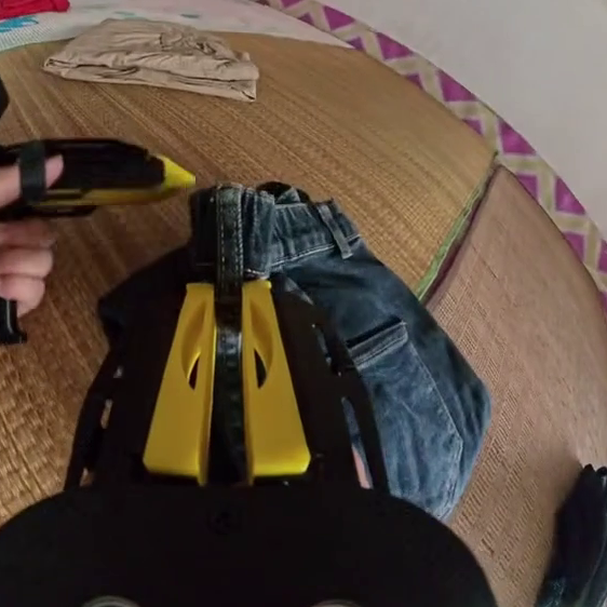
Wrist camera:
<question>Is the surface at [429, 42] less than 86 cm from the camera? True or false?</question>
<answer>false</answer>
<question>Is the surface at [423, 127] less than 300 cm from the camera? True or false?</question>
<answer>true</answer>
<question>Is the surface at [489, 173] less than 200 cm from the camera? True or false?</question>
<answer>true</answer>
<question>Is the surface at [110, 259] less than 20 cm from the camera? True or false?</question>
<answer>false</answer>
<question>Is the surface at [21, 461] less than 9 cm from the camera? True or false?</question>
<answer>false</answer>
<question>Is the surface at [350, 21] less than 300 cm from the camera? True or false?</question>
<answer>true</answer>
